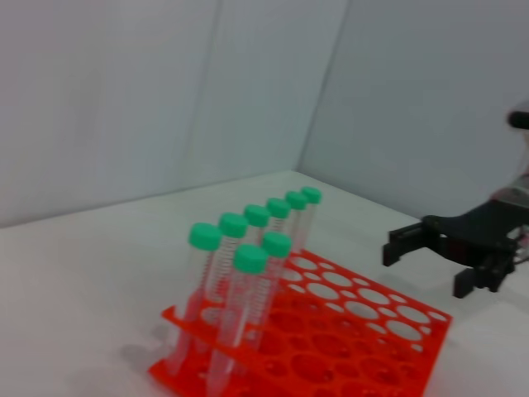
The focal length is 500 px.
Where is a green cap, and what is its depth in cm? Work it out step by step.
Pixel: (250, 260)
Edges: (234, 256), (266, 262)
Size in the image = √((266 - 234)² + (262 - 256)²) = 33 px
True size ≈ 2.0 cm
Depth = focal length · true size / size in the image = 500 · 2.0 / 33 = 30.3 cm
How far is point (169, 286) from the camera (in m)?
0.479
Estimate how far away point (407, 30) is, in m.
0.894
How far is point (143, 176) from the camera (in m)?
0.654
